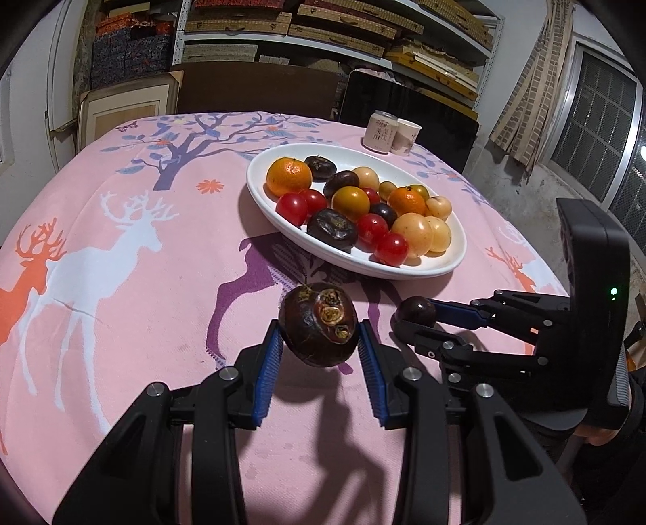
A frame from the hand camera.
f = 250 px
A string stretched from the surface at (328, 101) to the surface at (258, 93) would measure 38.5 cm.
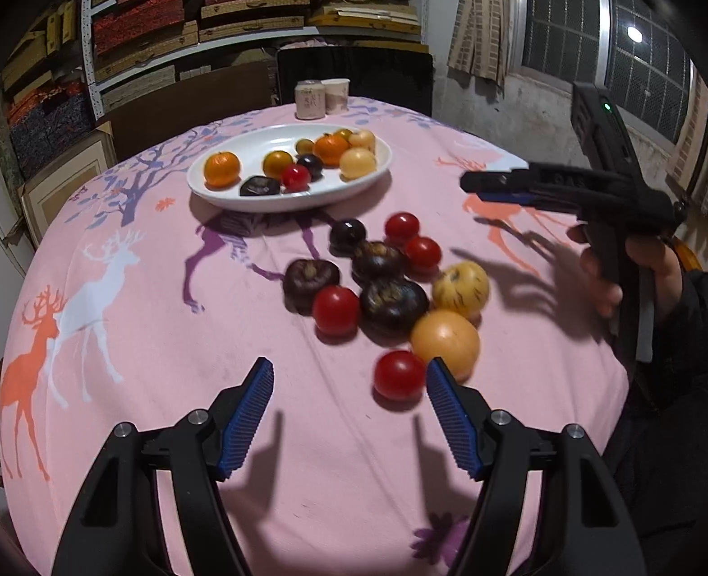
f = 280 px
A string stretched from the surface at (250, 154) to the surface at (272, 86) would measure 113.6 cm.
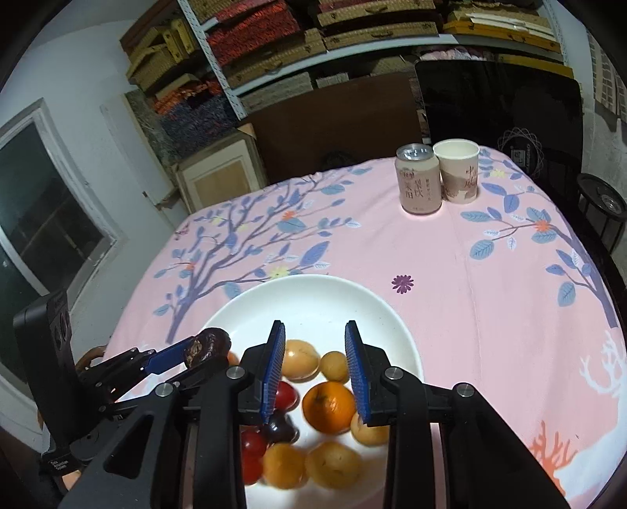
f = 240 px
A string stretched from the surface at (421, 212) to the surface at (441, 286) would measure 13.2 cm.
